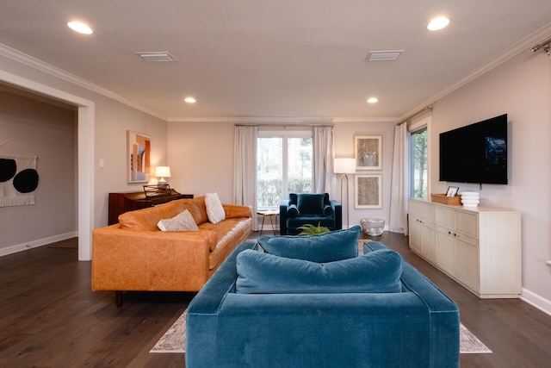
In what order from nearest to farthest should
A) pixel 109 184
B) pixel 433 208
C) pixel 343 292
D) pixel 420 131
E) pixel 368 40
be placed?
pixel 343 292 < pixel 368 40 < pixel 433 208 < pixel 109 184 < pixel 420 131

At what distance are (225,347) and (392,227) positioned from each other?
5359 millimetres

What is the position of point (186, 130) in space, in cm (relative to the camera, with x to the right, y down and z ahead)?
(-194, -116, 594)

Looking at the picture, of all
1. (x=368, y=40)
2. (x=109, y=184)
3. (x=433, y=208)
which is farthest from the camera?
(x=109, y=184)

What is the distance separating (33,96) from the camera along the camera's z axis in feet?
14.2

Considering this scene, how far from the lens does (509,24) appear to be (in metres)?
2.30

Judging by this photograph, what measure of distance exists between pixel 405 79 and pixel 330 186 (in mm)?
2662

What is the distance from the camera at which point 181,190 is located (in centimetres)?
598

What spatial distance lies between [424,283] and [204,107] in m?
4.65

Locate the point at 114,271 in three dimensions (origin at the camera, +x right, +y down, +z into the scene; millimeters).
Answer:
(-1397, 753, 2365)

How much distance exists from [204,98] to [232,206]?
1.86 metres

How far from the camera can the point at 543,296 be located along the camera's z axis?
7.85ft

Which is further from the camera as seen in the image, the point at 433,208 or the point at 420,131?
the point at 420,131

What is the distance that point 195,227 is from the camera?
127 inches

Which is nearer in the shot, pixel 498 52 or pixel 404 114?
pixel 498 52

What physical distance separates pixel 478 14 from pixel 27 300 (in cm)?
465

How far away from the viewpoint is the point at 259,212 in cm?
533

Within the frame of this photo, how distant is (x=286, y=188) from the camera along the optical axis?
19.6 ft

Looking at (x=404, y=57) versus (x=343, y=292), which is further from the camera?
(x=404, y=57)

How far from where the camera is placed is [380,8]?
208cm

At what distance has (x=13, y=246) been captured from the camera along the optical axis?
4.18 metres

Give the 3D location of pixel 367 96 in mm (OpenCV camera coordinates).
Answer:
(1437, -1376, 4281)

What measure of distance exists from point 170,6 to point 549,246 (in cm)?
369
